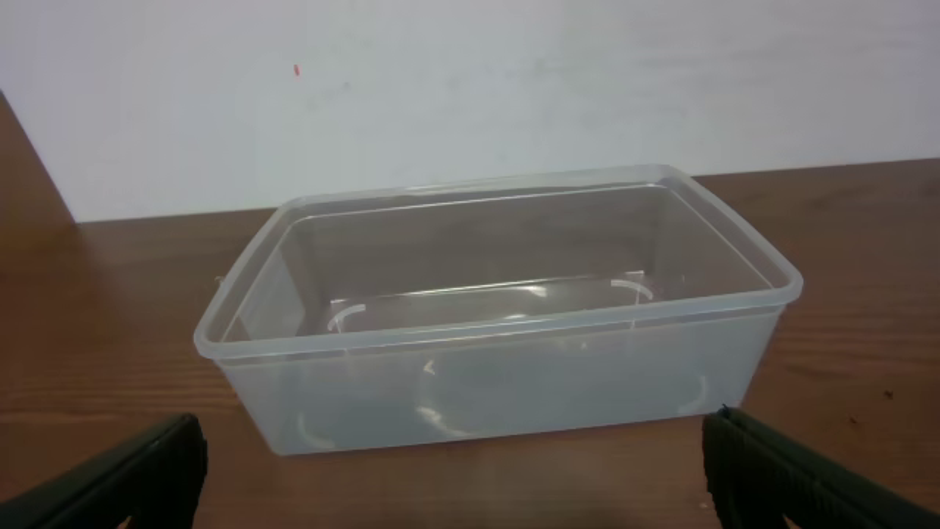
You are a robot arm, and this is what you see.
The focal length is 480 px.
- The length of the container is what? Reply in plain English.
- Along its longest axis, the container measures 0.306 metres.
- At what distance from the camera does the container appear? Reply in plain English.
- Along the camera's viewing axis, the container is 0.407 metres out.
